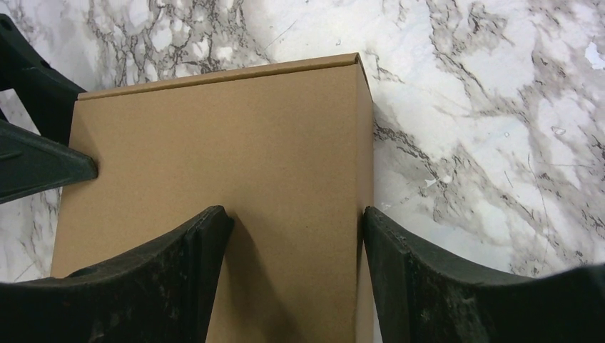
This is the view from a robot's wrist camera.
Input: How much depth separates point (x=123, y=289) from point (x=261, y=213)? Use a full sentence.
Output: Depth-wise, point (x=261, y=213) exceeds point (x=123, y=289) by 7.8 centimetres.
Input: Is point (x=314, y=28) farther from the camera than point (x=130, y=126), or is it the other way around? Use a full sentence.
Output: Between point (x=130, y=126) and point (x=314, y=28), the one that lies farther from the camera is point (x=314, y=28).
Input: Point (x=123, y=289) from point (x=314, y=28), distance? Use a full sentence.
Output: The real-world distance between point (x=123, y=289) and point (x=314, y=28) is approximately 20.6 centimetres.
Input: Give the 3D distance separating point (x=335, y=117) and point (x=108, y=271). Use a full sentence.
Output: Point (x=335, y=117) and point (x=108, y=271) are 10.3 centimetres apart.
Input: Give the depth of point (x=108, y=271) relative to the camera. Use a full sentence.
Output: The camera's distance to point (x=108, y=271) comes out to 7.1 centimetres.
Input: What distance is point (x=335, y=117) from the camera at? Use a full sentence.
Output: Point (x=335, y=117) sits 14.0 centimetres from the camera.
Input: Can you estimate how far point (x=261, y=213) is from point (x=130, y=126)? Use a full sentence.
Output: The Euclidean distance from point (x=130, y=126) to point (x=261, y=213) measures 9.8 centimetres.
Input: Estimate how far from the lens point (x=285, y=257) is. Use a full sentence.
Output: The distance between the lens and point (x=285, y=257) is 13.6 centimetres.
